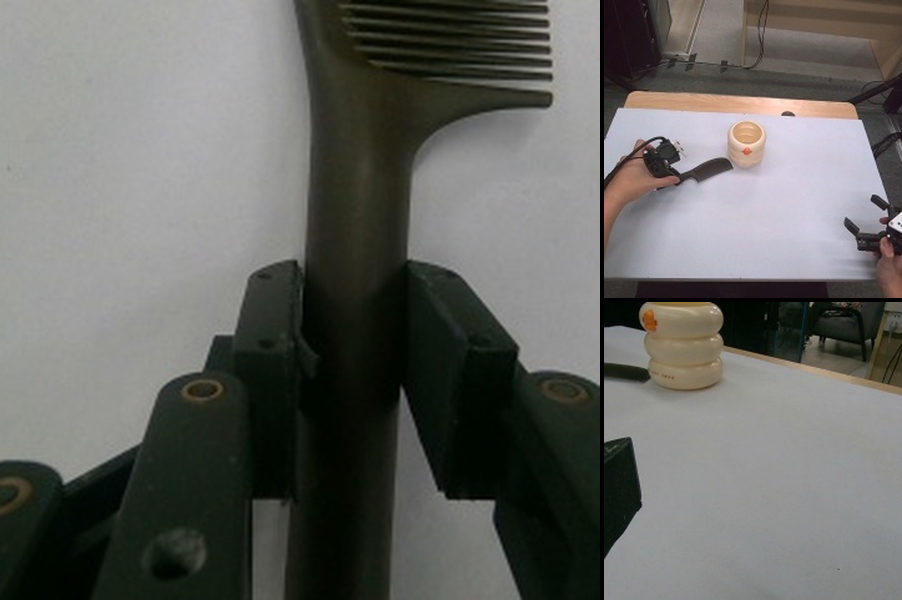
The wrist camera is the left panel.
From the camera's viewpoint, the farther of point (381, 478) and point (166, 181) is point (166, 181).
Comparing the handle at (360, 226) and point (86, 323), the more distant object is point (86, 323).
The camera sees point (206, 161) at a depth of 0.111 meters.
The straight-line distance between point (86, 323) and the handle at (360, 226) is 0.061 meters.
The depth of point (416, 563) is 0.114 meters.
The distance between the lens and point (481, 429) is 0.074 meters.
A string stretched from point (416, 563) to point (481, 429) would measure 0.056 meters.
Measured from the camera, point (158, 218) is 0.112 meters away.
